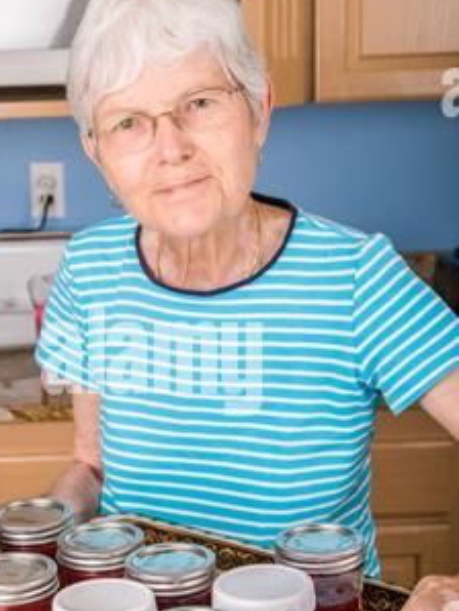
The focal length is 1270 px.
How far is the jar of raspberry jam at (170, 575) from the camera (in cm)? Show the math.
Opposite edges: (124, 573), (216, 573)
Physical span ≈ 8.1 cm
Span in pixels = 216 - 124 = 92 px
Depth = focal length * physical span / span in pixels = 1270 * 8.1 / 92 = 111.8 cm
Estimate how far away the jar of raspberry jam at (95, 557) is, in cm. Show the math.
Opposite edges: (56, 557), (144, 541)
Physical span ≈ 8.4 cm
Span in pixels = sqrt((144 - 56)^2 + (557 - 541)^2) = 89 px
Depth = focal length * physical span / span in pixels = 1270 * 8.4 / 89 = 119.9 cm
